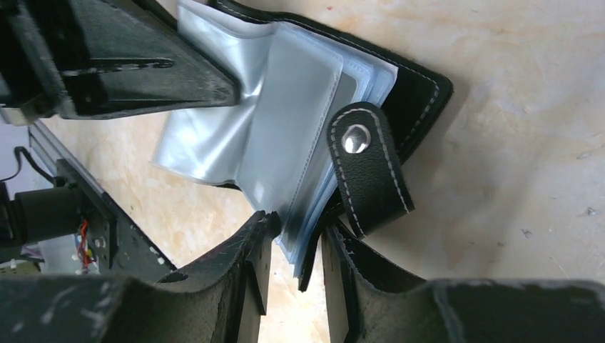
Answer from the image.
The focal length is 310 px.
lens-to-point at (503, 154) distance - 10.4 centimetres
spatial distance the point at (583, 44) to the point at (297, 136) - 10.0 centimetres
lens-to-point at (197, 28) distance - 14.8 centimetres
